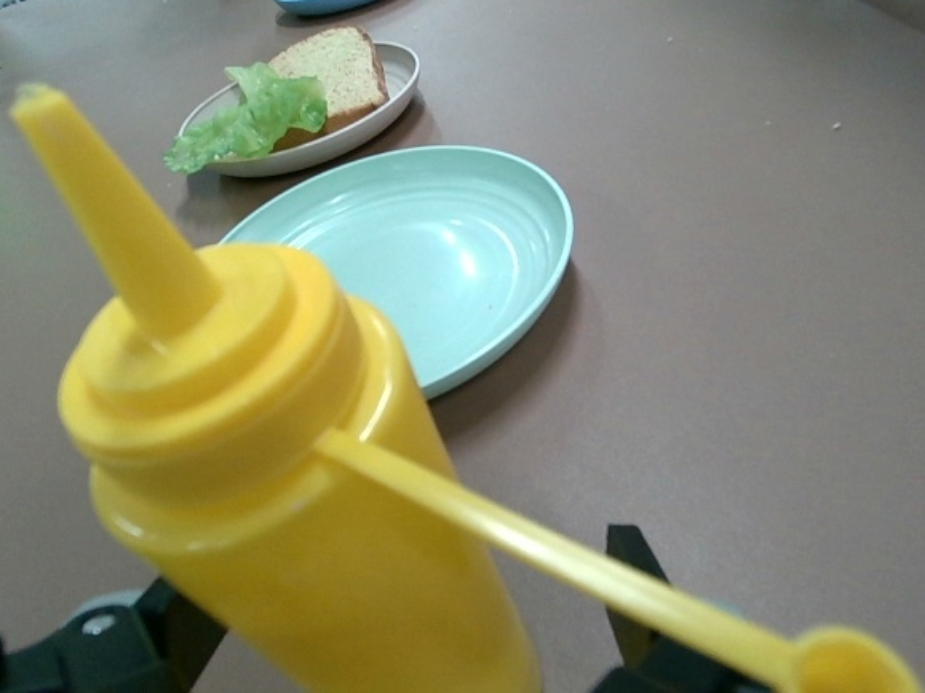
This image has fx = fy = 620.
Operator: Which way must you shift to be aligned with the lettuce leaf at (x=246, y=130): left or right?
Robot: left
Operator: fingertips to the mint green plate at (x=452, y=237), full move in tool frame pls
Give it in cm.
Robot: right: 0.2, up: 8.0, forward: 18.3
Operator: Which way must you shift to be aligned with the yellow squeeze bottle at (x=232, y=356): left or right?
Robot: left
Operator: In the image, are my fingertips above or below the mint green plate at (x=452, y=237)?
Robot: Below
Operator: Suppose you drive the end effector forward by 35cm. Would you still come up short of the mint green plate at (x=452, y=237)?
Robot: No
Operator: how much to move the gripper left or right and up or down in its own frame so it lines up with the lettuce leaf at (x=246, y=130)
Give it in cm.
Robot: left: 14.3, up: 15.5
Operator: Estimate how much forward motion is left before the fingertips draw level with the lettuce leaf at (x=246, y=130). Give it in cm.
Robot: 28.6
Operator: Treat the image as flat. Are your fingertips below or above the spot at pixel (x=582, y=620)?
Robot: Above
